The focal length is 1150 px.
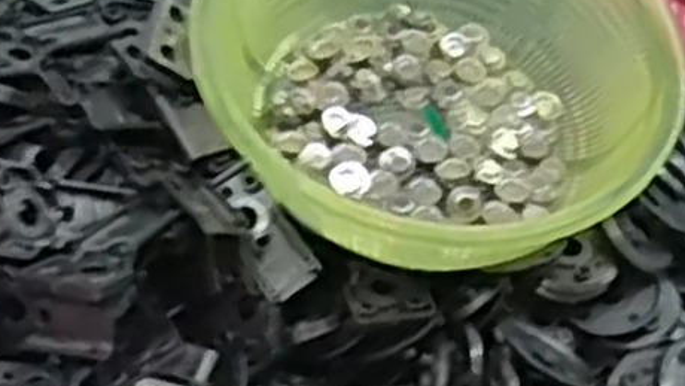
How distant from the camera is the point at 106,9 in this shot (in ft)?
1.69

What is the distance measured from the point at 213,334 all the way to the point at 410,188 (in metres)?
0.10

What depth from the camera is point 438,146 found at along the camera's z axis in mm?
488

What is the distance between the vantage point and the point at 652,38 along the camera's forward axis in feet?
1.56

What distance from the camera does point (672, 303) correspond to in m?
0.48

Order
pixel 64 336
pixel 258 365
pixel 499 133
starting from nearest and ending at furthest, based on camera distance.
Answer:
pixel 64 336, pixel 258 365, pixel 499 133

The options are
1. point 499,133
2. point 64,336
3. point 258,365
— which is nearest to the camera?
point 64,336

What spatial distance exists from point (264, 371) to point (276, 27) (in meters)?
0.15

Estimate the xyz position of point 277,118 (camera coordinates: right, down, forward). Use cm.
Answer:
(-2.7, -3.2, 48.9)

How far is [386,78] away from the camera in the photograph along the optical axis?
1.665 feet

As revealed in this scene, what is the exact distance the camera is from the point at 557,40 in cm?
51.4

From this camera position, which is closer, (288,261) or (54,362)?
(54,362)

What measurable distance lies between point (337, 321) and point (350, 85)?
0.352ft

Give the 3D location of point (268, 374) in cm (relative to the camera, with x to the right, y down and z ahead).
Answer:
(-2.9, 7.2, 45.6)

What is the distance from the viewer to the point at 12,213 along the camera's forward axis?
1.344 ft

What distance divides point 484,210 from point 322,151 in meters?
0.07

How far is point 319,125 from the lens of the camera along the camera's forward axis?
19.15 inches

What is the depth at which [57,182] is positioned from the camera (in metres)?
0.42

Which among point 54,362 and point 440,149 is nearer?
point 54,362

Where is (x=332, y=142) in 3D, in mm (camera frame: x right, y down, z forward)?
(-4, -21, 483)

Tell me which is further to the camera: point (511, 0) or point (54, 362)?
point (511, 0)

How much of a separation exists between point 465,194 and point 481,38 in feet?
0.31

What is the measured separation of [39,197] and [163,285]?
0.07 metres
